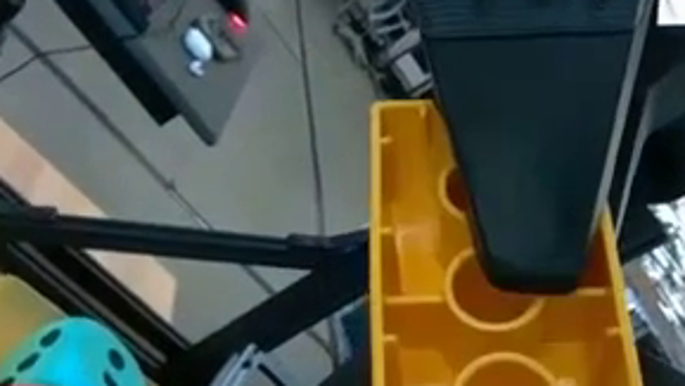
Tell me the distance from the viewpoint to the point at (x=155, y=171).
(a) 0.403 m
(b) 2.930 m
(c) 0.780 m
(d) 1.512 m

(b) 2.930 m

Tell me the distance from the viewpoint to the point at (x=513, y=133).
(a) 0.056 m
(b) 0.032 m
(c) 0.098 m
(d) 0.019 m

(c) 0.098 m

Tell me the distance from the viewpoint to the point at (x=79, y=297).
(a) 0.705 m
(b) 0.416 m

(a) 0.705 m

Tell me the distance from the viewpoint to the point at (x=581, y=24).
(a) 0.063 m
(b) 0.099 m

(b) 0.099 m

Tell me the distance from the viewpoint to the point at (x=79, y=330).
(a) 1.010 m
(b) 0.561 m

(b) 0.561 m

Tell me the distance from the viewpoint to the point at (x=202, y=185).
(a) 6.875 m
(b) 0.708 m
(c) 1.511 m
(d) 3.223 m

(d) 3.223 m

